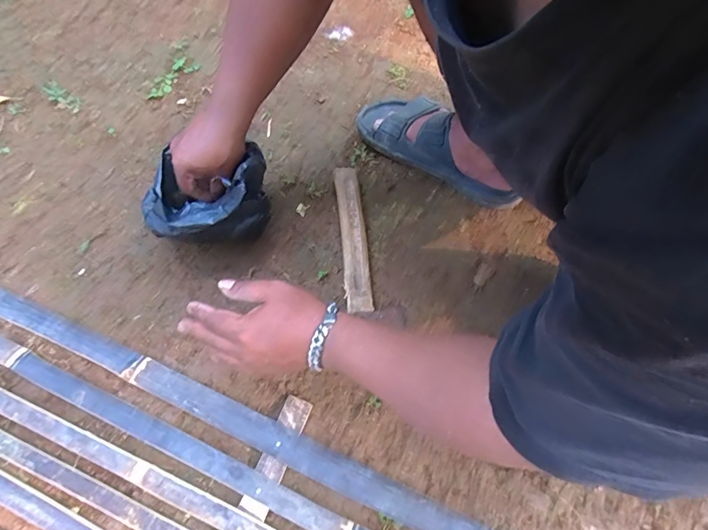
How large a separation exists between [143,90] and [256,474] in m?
0.680

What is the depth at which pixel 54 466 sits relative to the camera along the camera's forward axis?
1.662 feet

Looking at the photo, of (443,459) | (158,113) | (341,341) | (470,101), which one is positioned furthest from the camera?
(158,113)

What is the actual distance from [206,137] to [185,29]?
0.475m

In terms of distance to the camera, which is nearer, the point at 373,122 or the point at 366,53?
the point at 373,122

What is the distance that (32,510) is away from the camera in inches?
19.10

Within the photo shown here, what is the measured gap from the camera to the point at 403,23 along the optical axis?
877 millimetres

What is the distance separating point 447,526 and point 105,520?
0.378m

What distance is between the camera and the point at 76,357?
0.584m

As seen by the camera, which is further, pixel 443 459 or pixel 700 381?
pixel 443 459

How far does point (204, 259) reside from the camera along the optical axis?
0.644 metres

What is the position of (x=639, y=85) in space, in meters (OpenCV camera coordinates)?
(0.121, -0.076, 0.188)

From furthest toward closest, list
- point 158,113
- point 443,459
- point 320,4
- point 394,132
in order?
point 158,113 → point 394,132 → point 443,459 → point 320,4

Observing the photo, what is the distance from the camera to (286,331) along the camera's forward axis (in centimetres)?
41.6

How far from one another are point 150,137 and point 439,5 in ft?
2.147

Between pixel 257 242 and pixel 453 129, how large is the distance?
0.327 m

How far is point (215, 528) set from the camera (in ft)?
1.621

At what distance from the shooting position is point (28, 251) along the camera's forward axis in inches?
25.37

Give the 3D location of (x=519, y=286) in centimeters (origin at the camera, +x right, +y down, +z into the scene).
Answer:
(23.6, 3.0, 63.4)

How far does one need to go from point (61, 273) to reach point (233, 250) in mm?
241

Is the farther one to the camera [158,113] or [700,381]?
[158,113]

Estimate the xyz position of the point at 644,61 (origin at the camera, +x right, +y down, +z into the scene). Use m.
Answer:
(0.122, -0.086, 0.187)

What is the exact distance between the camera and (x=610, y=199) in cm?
19.2
